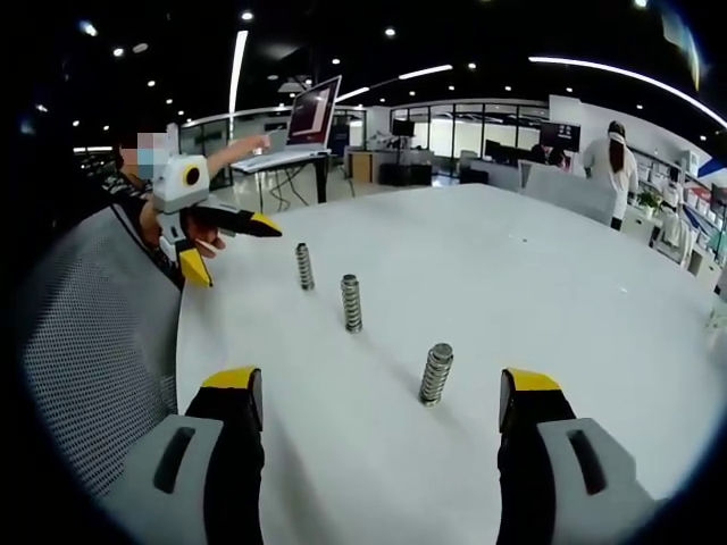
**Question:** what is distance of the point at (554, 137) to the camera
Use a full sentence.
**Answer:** The image puts the point at (554, 137) at a depth of 226.4 cm.

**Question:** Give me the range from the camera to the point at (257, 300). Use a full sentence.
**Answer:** The estimated depth of the point at (257, 300) from the camera is 27.4 cm.

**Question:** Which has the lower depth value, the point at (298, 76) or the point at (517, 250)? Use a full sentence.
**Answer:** Of the point at (298, 76) and the point at (517, 250), the camera is closer to the point at (517, 250).

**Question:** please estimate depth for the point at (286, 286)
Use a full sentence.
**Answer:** Along the camera's viewing axis, the point at (286, 286) is 30.1 cm out.

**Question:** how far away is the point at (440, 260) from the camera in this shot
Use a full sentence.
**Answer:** Measured from the camera, the point at (440, 260) is 36.2 cm away.

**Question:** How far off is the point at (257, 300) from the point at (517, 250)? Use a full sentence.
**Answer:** The distance from the point at (517, 250) to the point at (257, 300) is 44.2 cm.

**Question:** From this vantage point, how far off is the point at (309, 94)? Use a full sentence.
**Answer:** The distance from the camera to the point at (309, 94) is 68.2 cm.

